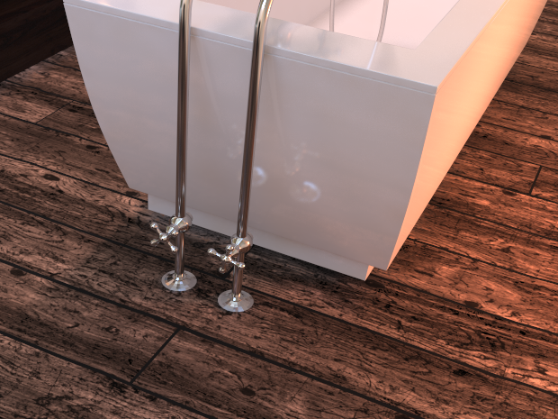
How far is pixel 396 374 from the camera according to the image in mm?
1768

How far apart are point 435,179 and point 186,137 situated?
671 millimetres

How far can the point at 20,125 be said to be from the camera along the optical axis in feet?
8.36

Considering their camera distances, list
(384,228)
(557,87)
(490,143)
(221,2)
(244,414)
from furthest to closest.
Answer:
(557,87), (490,143), (221,2), (384,228), (244,414)

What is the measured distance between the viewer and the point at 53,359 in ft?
5.61

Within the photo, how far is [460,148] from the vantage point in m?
2.38

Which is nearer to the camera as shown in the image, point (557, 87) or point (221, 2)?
point (221, 2)

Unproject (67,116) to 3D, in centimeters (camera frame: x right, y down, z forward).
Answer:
(-70, -31, 263)

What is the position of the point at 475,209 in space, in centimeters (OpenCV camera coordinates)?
(58, 0, 236)

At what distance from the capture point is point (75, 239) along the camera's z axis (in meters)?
2.07

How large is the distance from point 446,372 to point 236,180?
2.12 feet

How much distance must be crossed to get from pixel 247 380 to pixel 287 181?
1.46 feet

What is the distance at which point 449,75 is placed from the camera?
1.49m

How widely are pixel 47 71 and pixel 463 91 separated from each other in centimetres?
170

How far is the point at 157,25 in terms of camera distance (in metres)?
1.60

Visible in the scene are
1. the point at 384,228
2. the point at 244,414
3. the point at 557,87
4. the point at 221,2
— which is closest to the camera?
the point at 244,414

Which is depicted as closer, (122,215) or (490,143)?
(122,215)

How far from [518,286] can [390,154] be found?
0.70 meters

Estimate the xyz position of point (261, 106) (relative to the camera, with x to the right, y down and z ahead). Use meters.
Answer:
(-0.04, -0.21, 1.63)

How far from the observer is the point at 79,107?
2687 mm

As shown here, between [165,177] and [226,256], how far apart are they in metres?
0.36

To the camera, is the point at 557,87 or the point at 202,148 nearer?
the point at 202,148

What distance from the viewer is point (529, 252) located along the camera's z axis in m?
2.20
